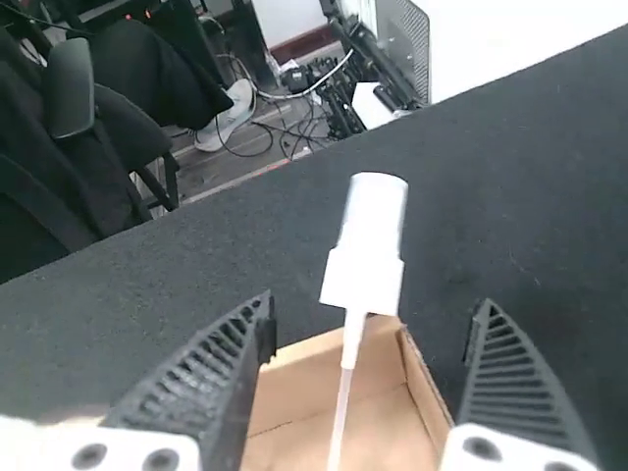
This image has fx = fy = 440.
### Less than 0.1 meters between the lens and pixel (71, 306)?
No

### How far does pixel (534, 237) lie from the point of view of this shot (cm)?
Its depth is about 19.1 centimeters.

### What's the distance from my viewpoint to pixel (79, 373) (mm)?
It's roughly 211 millimeters from the lens.

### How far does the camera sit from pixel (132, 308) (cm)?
I'd say 22.0 centimeters.

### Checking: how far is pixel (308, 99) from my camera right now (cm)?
67.2 centimeters or so.

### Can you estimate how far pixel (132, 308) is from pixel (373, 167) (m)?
It's about 0.138 meters.

